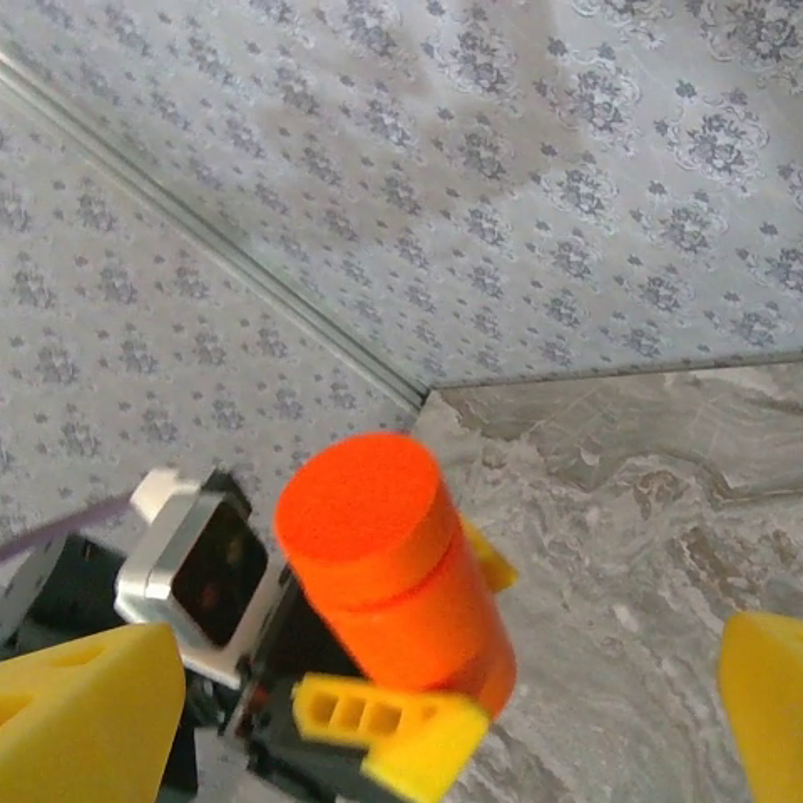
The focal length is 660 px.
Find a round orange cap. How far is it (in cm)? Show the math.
Position in the image: (367, 517)
Edges: (288, 560), (443, 482)
Size in the image = sqrt((443 - 288)^2 + (560 - 482)^2) = 174 px
Real size: about 4.8 cm
Depth = focal length * real size / size in the image = 660 * 4.8 / 174 = 18.2 cm
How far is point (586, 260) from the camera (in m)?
0.59
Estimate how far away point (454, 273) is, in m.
0.71
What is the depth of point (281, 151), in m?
0.65
